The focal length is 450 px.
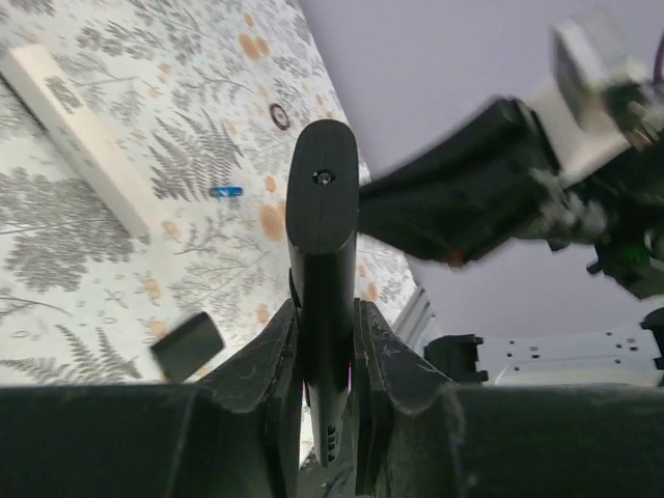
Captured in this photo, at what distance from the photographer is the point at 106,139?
1.127ft

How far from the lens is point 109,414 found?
0.03m

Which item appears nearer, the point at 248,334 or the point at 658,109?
the point at 658,109

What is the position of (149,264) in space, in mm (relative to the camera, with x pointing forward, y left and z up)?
(373, 152, -13)

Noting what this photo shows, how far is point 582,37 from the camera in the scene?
0.21m

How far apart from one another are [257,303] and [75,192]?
0.20 m

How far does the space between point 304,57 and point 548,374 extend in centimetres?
62.0

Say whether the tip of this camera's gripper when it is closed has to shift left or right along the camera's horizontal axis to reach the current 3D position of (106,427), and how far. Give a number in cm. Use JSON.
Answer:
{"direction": "left", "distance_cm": 1.6}

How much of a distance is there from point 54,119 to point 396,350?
33.1 centimetres

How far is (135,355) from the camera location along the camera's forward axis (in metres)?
0.34

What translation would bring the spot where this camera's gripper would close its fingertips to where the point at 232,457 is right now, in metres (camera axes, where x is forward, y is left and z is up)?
(-0.101, 0.011, -0.002)

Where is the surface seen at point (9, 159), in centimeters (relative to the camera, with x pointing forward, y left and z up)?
(30.3, 21.8, 6.1)

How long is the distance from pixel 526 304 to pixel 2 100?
82.8 centimetres

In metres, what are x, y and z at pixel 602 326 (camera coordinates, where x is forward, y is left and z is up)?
(0.792, -0.490, -0.140)

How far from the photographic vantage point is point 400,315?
2.558ft

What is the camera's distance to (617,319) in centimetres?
78.0

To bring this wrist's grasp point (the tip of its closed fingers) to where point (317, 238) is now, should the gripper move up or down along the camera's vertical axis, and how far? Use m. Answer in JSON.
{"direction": "up", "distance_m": 0.022}

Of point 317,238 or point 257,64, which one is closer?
point 317,238

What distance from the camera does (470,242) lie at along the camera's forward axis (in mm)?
275

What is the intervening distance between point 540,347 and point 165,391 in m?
0.57

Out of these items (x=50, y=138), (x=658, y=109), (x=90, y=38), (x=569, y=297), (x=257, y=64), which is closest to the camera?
(x=658, y=109)

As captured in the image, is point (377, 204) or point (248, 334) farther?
point (248, 334)

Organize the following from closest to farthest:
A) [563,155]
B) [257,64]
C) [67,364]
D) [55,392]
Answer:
1. [55,392]
2. [563,155]
3. [67,364]
4. [257,64]

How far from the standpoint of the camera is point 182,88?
476 millimetres

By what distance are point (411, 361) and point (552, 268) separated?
0.81 meters

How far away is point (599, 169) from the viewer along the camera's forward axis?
0.28 m

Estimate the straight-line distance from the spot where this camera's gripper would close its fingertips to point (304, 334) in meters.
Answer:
0.05
